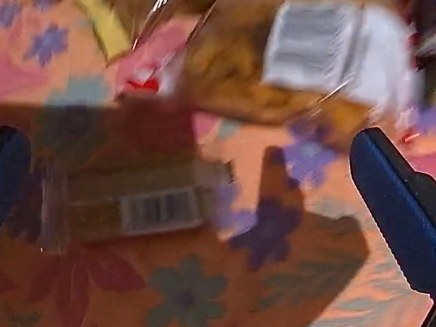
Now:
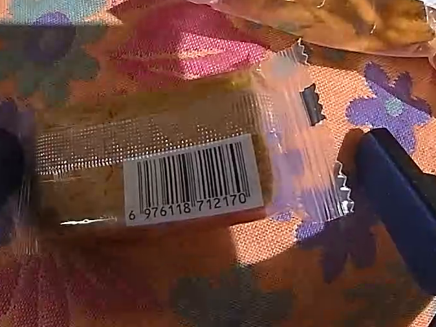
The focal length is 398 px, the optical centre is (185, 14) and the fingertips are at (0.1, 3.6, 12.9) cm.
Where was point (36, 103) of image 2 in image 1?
[68, 162]
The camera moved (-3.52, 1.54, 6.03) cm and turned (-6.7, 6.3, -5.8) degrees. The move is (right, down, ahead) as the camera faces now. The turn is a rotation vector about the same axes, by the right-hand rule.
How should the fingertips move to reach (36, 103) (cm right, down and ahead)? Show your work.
Same point in image 1: (68, 162)
Lens distortion: too large to triangulate
Depth by eye ≈ 11.3 cm
Right of the camera ≈ -4.6 cm
Down from the camera ≈ 2.7 cm
Offset = (right, down, depth) - fingertips = (-4.6, 2.7, 11.3) - (0.1, 3.6, 12.9) = (-4.7, -0.9, -1.6) cm
Would closing now pinch that exact spot? maybe
